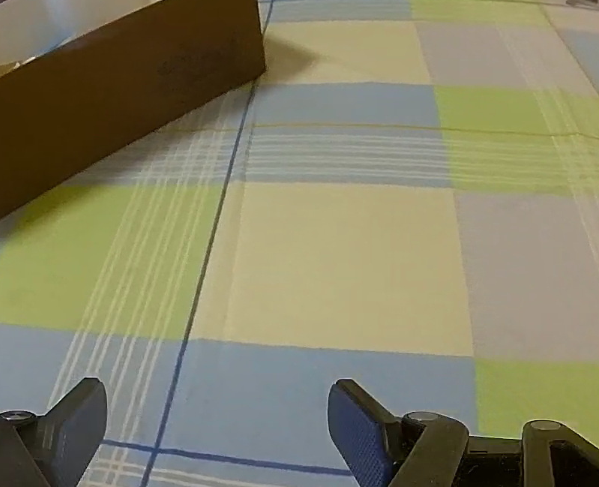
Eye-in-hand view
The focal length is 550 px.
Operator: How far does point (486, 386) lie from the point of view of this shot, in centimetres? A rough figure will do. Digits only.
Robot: 29
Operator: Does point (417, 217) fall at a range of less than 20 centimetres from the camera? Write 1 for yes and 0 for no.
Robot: 0
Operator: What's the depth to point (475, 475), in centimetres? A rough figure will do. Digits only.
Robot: 9
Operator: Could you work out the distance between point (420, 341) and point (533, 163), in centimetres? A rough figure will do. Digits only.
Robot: 19
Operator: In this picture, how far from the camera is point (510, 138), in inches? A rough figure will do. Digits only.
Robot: 17
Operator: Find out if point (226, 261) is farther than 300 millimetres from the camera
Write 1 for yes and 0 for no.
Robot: 1
